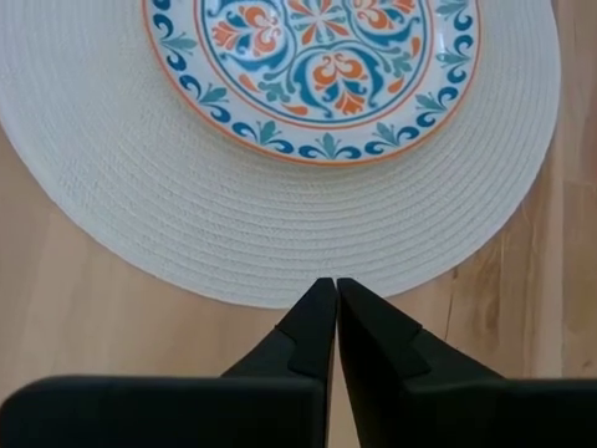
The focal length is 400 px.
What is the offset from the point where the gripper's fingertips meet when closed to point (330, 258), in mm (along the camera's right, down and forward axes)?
(7, -1, 121)

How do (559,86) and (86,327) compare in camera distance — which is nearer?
(86,327)

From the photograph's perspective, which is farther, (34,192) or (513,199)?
(513,199)

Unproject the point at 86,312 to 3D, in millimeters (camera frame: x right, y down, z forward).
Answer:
(-110, 46, 207)

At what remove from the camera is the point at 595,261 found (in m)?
0.26

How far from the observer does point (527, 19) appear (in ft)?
0.93

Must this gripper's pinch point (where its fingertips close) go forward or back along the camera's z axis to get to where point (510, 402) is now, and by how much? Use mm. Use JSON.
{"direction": "back", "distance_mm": 75}

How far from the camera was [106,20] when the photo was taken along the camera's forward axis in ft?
0.77

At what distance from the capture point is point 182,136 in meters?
0.23

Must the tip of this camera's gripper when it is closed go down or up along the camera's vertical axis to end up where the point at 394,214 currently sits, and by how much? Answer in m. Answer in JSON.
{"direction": "up", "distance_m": 0.026}

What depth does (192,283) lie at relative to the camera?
217mm

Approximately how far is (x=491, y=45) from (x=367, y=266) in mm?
178

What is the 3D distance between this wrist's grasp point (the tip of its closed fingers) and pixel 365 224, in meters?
0.13

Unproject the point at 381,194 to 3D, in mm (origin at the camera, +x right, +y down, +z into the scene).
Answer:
(49, -17, 241)

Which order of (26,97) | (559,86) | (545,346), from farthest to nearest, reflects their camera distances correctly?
(559,86)
(545,346)
(26,97)

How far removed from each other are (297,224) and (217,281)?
0.06 metres

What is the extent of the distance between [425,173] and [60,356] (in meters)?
0.23

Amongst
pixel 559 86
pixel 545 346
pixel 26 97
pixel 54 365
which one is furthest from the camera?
pixel 559 86

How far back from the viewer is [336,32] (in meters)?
0.25

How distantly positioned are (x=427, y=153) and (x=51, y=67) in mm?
225

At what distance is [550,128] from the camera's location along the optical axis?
0.27 m

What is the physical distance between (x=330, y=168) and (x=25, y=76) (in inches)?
7.01

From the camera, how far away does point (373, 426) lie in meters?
0.07

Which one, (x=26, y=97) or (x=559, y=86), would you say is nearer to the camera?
(x=26, y=97)

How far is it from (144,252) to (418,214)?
0.520 ft

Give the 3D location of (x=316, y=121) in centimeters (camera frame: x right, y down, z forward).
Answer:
(1.1, -6.0, 23.6)

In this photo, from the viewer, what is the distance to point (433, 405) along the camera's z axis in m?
0.05
